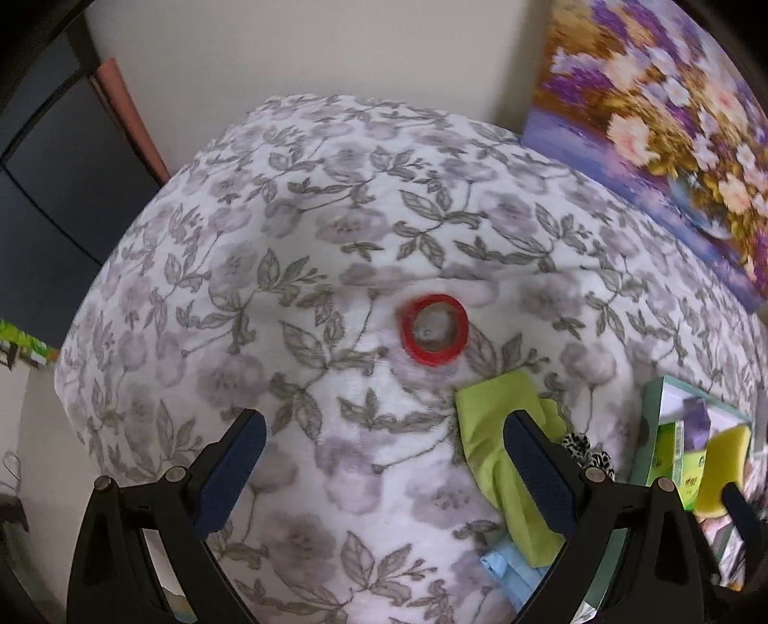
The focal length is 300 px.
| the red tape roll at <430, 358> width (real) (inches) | 2.2 |
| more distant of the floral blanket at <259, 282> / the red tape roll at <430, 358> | floral blanket |
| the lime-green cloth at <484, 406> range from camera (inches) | 8.3 |
